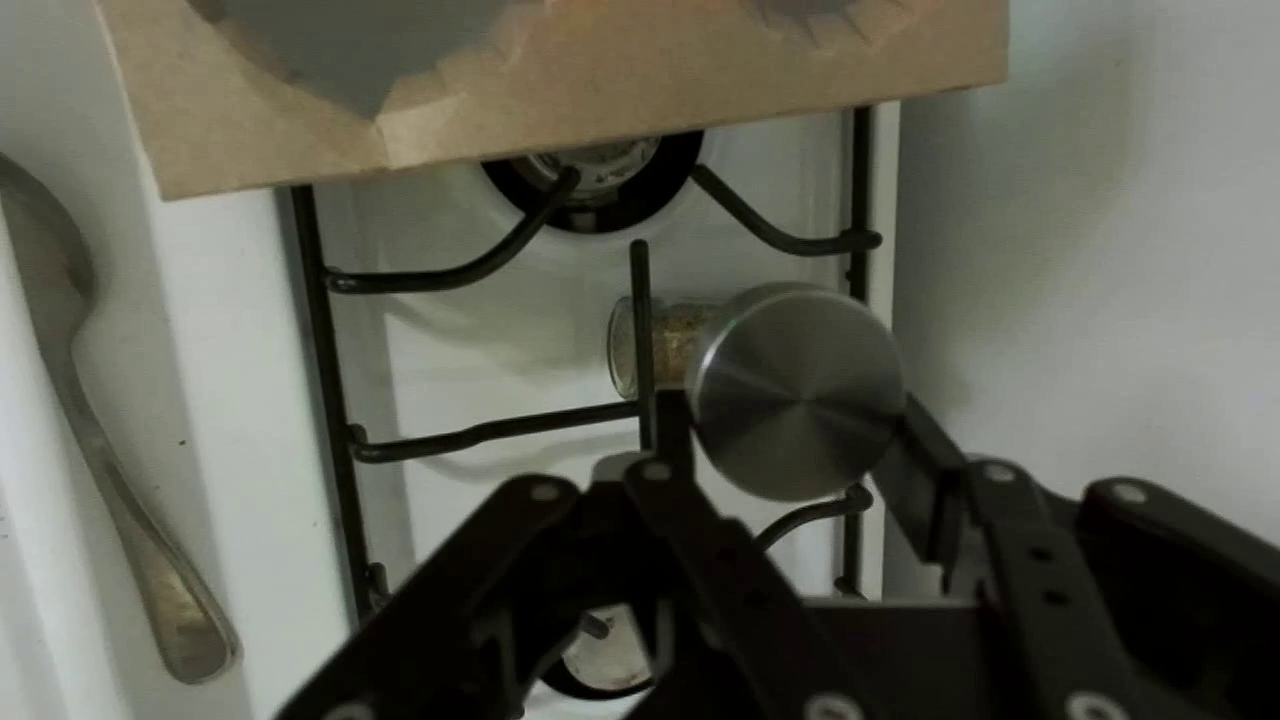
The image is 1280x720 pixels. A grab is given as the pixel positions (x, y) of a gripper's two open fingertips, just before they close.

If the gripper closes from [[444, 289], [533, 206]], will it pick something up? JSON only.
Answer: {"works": false, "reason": "too_narrow"}

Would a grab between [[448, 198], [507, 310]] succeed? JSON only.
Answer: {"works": true}

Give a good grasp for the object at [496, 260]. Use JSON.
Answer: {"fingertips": [[450, 225], [487, 298]]}

